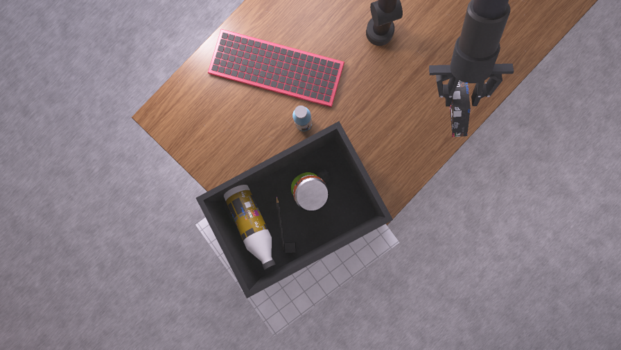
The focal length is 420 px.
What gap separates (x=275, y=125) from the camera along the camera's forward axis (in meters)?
1.152

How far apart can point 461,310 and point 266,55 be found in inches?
57.19

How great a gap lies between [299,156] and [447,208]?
1.088m

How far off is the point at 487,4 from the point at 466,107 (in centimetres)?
20.6

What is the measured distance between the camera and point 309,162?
1137 mm

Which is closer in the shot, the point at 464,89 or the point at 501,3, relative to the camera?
the point at 501,3

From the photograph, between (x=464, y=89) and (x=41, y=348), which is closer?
(x=464, y=89)

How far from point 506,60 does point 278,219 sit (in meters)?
0.757

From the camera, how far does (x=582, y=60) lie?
1963 millimetres

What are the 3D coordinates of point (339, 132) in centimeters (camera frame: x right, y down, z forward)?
(6.7, -9.8, 97.1)

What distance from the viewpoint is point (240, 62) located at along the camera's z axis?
1151mm

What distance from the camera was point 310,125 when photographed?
1110mm

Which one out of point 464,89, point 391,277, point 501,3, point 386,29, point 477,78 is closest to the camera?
point 501,3

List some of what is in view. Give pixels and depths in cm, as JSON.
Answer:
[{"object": "can", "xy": [310, 193], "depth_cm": 100.3}, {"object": "keyboard", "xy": [276, 68], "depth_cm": 114.6}, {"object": "bottle", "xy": [302, 118], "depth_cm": 101.6}]

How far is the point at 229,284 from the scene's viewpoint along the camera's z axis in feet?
6.388

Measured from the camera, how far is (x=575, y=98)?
6.401 ft

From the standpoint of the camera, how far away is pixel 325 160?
3.726 feet

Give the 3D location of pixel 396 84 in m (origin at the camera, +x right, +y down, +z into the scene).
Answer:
(0.238, -0.249, 1.148)
